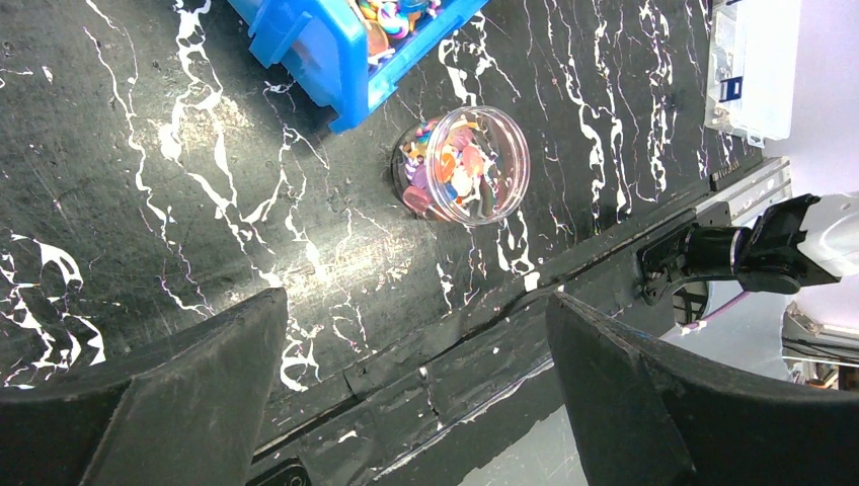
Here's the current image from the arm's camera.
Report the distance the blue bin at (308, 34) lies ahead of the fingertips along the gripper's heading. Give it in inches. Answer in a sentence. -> The remaining forward travel before the fingers are even with the blue bin at (308, 34) is 5.6 in.
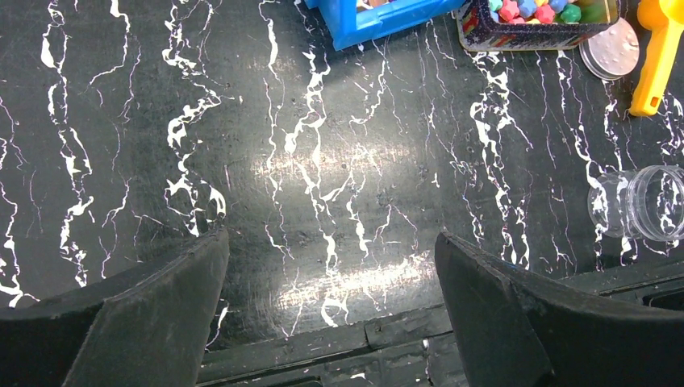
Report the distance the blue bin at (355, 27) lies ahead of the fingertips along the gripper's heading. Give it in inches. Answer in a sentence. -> The remaining forward travel before the fingers are even with the blue bin at (355, 27) is 9.1 in.
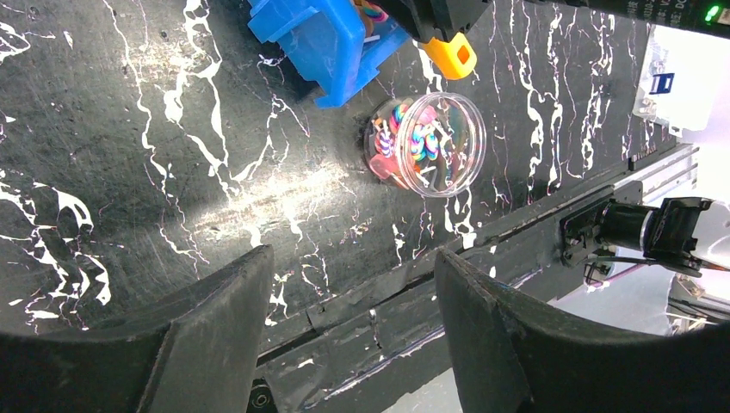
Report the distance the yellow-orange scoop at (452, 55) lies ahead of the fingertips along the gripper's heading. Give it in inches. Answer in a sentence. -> The remaining forward travel before the fingers are even with the yellow-orange scoop at (452, 55) is 6.0 in.
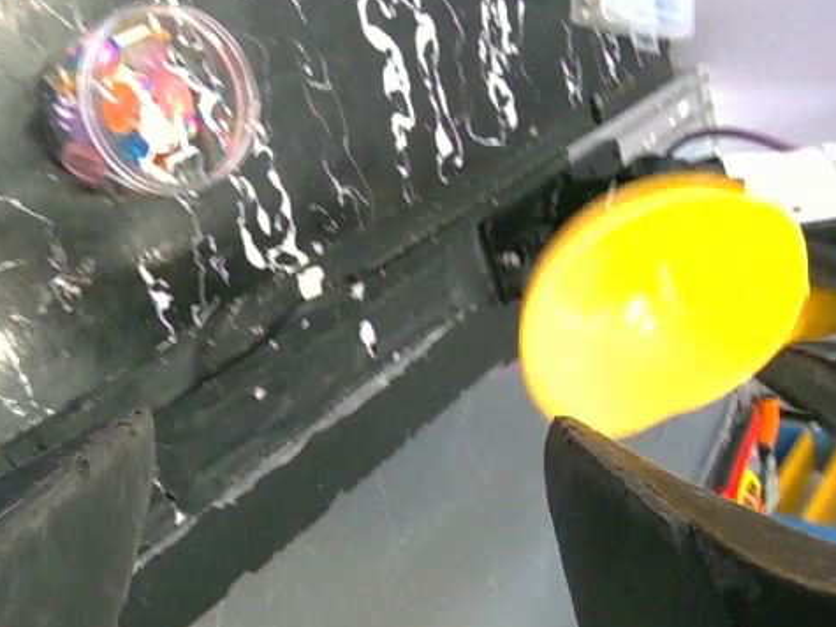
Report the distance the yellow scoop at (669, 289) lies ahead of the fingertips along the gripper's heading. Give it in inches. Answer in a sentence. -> The remaining forward travel before the fingers are even with the yellow scoop at (669, 289) is 2.3 in.
